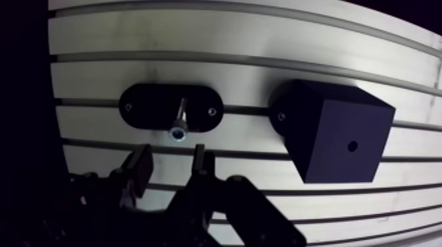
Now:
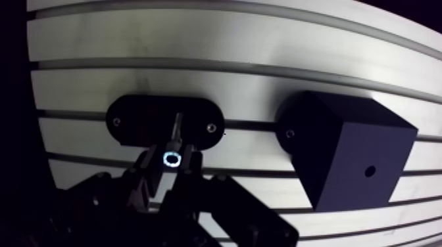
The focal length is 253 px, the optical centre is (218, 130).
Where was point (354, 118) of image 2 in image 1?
[334, 98]
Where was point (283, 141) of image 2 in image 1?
[275, 124]
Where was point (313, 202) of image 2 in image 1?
[303, 175]
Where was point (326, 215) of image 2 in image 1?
[320, 198]
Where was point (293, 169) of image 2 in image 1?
[286, 151]
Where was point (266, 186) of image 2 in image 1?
[262, 167]
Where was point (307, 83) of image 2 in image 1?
[296, 72]
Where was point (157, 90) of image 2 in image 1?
[165, 80]
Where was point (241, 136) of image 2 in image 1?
[239, 121]
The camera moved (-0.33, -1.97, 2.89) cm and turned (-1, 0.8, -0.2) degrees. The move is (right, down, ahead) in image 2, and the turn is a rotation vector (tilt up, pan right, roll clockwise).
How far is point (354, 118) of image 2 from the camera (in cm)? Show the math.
Match in image 1: (334, 98)
Lens distortion: too large to triangulate
Estimated depth ~ 15.2 cm
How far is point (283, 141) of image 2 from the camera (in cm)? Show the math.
Match in image 1: (275, 124)
Lens distortion: small
Corrected for the turn = (275, 124) rotated by (1, -0.8, 0.2) degrees = (271, 120)
Parallax in y = 120 - 141 = -21 px
Pixels from centre = 120 - 130 = -10 px
Depth = (focal length * move down - pixels from centre * move ahead) / parallax = (253 * (-1.97) - (-10) * 2.89) / (-21) = (-498.41 - (-28.9)) / (-21) = -469.51 / (-21) = 22.4 cm
